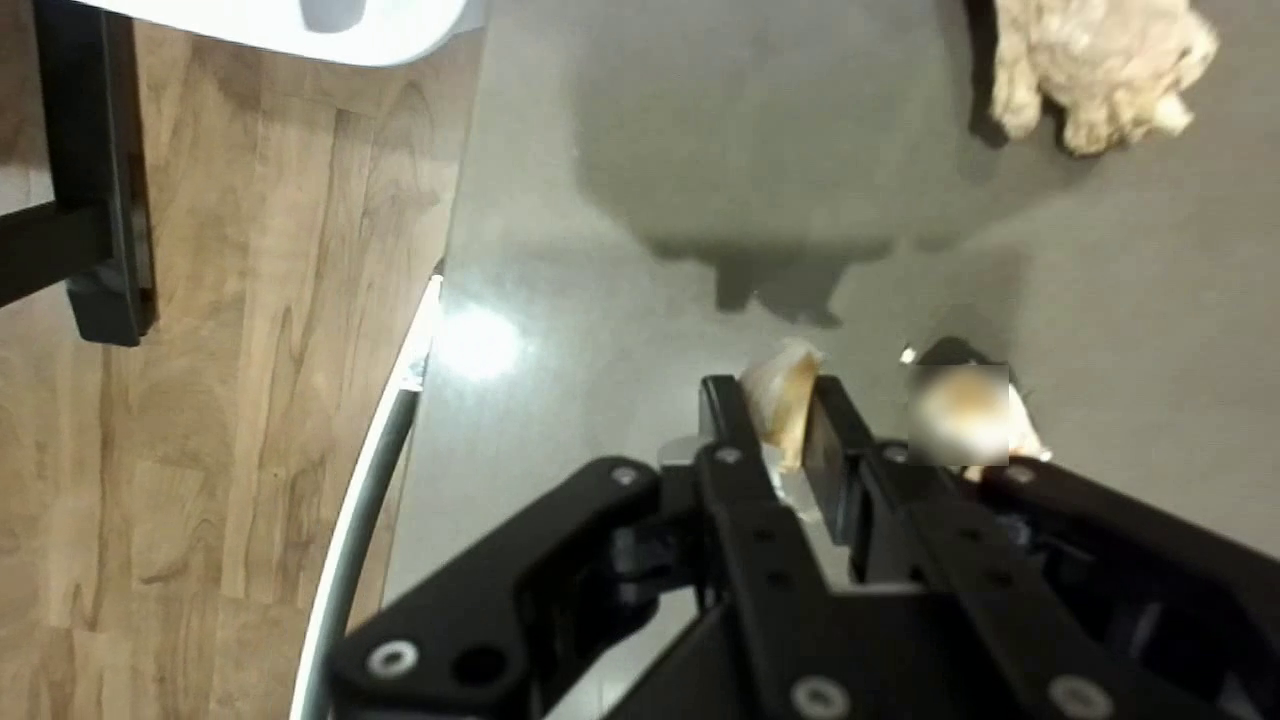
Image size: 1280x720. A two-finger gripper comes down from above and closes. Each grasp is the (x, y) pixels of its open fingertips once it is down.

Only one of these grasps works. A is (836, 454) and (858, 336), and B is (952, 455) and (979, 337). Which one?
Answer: B

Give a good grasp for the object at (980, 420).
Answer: [[960, 462], [969, 325]]

